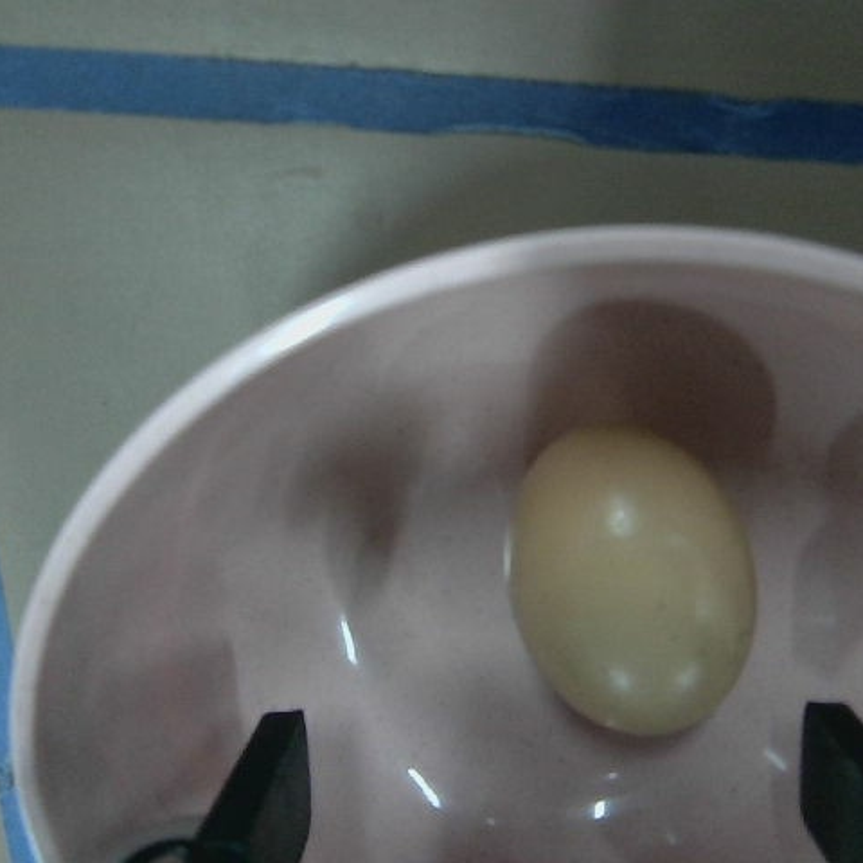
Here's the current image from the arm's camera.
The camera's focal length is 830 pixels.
**Question:** Please work out how wide the egg at pixel (630,578) is.
[A] 4cm
[B] 1cm
[C] 2cm
**Answer:** [A] 4cm

**Question:** From where this photo was taken, how far away is the pink bowl at pixel (137,542)?
[A] 13cm
[B] 23cm
**Answer:** [A] 13cm

**Question:** Estimate depth: the egg at pixel (630,578).
[A] 2cm
[B] 3cm
[C] 7cm
[D] 13cm
**Answer:** [D] 13cm

